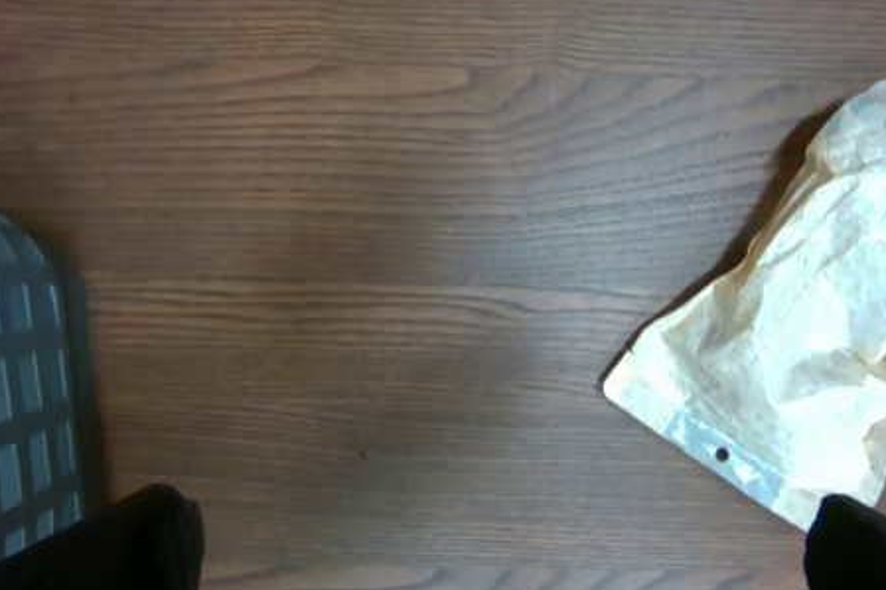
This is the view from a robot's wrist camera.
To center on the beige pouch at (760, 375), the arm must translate right.
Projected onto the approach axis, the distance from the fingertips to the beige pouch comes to 8.2 inches.
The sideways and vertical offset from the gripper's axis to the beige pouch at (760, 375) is 5.4 inches right and 4.4 inches down.
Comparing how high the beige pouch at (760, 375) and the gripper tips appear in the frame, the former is higher.
